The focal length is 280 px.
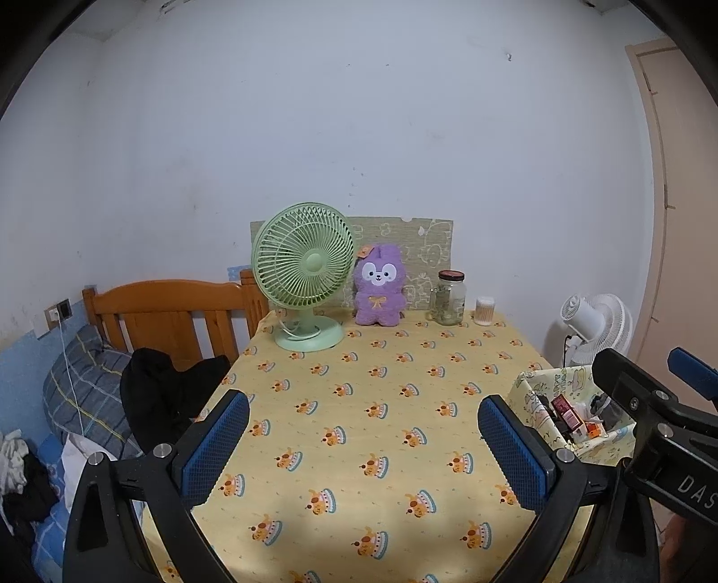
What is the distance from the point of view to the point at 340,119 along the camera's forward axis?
630 millimetres

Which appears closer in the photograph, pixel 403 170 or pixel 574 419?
pixel 574 419

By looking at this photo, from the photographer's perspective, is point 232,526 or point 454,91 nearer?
point 232,526

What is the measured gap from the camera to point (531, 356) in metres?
0.560

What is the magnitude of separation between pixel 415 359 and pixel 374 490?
0.326m

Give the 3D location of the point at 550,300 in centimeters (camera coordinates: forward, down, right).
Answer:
(83.0, -4.6, 67.9)

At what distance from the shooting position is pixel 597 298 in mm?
719

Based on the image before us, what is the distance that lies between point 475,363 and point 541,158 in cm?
70.7

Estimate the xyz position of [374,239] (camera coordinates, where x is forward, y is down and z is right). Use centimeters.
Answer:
(76.6, -21.0, 3.6)

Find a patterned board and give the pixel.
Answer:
[426,242]

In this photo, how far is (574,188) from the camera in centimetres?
67.8

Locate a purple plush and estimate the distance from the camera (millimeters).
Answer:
(379, 292), 712 millimeters

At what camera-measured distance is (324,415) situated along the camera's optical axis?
0.419 meters

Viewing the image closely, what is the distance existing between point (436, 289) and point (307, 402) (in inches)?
18.40

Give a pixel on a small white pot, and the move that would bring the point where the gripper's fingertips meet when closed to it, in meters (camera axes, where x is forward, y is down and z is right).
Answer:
[485, 311], offset (0.588, -0.042, 0.343)

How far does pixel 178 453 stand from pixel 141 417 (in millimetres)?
792

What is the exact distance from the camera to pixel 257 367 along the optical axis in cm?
54.5

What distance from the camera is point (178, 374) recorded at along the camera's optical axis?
821 mm

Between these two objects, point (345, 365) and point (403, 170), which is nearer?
point (345, 365)

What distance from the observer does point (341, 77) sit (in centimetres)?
57.6
